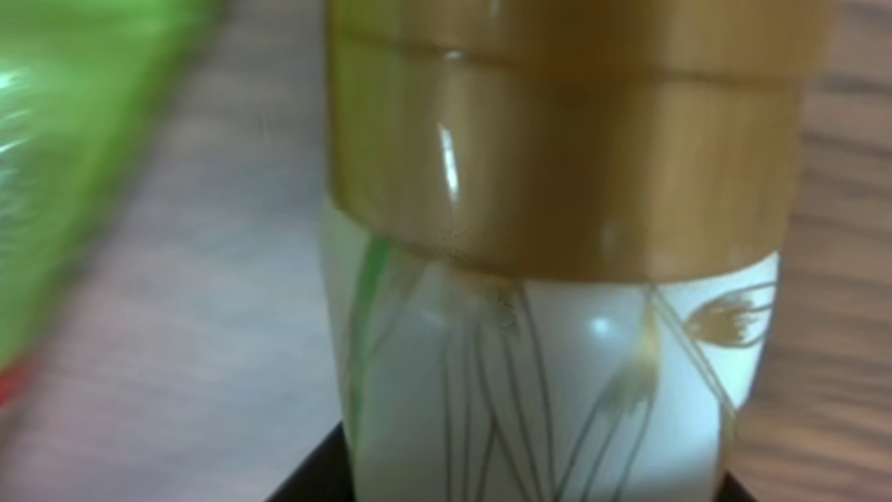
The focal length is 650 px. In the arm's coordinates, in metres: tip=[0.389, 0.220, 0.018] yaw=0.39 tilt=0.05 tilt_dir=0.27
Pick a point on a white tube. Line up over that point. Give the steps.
White tube: pixel (547, 405)
Going straight down, the gripper lands at: (504, 323)
Gap right in the picture ≈ 0.003 m
Gap up in the picture ≈ 0.024 m, ignoring height (the point only appears below the landing spot because of the viewpoint)
Picture right, in the arm's axes = (cos(yaw), sin(yaw)) = (cos(0.39), sin(0.39)) = (0.925, 0.380)
Picture up, in the arm's axes = (-sin(yaw), cos(yaw)) = (-0.380, 0.925)
Move = gap right * picture right + gap up * picture up = 0.003 * (0.925, 0.380) + 0.024 * (-0.380, 0.925) = (-0.006, 0.023) m
New position = tip + move = (0.389, 0.220) + (-0.006, 0.023) = (0.383, 0.243) m
Length of the move = sqrt((-0.006)^2 + 0.023^2) = 0.024 m
Lined up already (within 0.02 m)? 0.024 >= 0.02, so no
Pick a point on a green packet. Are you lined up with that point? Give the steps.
Green packet: pixel (17, 127)
Going straight down, the gripper lands at: (504, 323)
Gap right in the picture ≈ -0.074 m
Gap up in the picture ≈ 0.038 m
Picture right, in the arm's axes = (cos(yaw), sin(yaw)) = (cos(0.39), sin(0.39)) = (0.925, 0.380)
Picture up, in the arm's axes = (-sin(yaw), cos(yaw)) = (-0.380, 0.925)
Move = gap right * picture right + gap up * picture up = -0.074 * (0.925, 0.380) + 0.038 * (-0.380, 0.925) = (-0.083, 0.007) m
New position = tip + move = (0.389, 0.220) + (-0.083, 0.007) = (0.306, 0.227) m
Length of the move = sqrt((-0.083)^2 + 0.007^2) = 0.083 m
Lined up (within 0.02 m)? 0.083 >= 0.02, so no
